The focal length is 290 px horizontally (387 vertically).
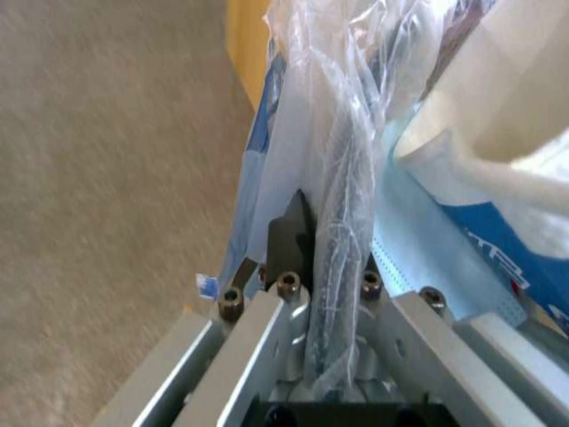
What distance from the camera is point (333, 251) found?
0.337 ft

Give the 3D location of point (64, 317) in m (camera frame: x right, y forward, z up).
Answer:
(-0.294, 0.386, -0.103)

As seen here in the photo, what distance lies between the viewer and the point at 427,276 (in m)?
0.160

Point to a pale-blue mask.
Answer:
(415,242)

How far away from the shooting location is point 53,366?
365 millimetres

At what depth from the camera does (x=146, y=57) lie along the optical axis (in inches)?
22.48

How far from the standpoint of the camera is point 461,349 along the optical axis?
0.072 metres

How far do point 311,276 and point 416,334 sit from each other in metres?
0.042

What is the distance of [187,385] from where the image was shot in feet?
0.248

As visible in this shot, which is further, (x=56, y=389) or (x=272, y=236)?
(x=56, y=389)

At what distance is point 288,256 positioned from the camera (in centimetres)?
11.2

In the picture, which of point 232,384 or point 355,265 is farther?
point 355,265

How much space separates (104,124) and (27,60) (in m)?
0.177

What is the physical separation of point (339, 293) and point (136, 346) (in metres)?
0.381

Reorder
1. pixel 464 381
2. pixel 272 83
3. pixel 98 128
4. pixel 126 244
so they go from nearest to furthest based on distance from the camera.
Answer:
pixel 464 381 → pixel 272 83 → pixel 126 244 → pixel 98 128

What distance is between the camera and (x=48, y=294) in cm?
39.2

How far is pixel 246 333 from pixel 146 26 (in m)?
0.672

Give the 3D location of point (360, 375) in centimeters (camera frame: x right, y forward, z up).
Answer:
(2.7, 10.1, -4.2)
